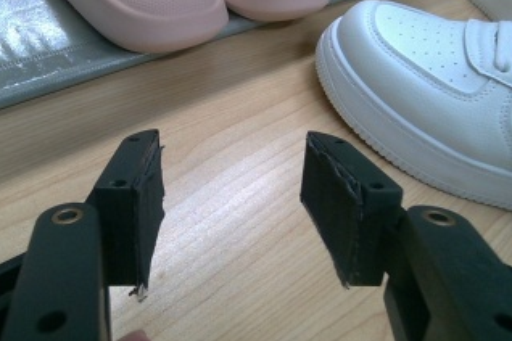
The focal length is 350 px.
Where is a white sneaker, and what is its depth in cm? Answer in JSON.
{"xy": [437, 84], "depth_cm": 19.8}
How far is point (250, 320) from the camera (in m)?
0.157
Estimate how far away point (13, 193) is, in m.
0.165
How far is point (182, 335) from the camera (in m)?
0.148
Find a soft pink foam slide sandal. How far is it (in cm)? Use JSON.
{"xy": [156, 10], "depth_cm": 20.6}
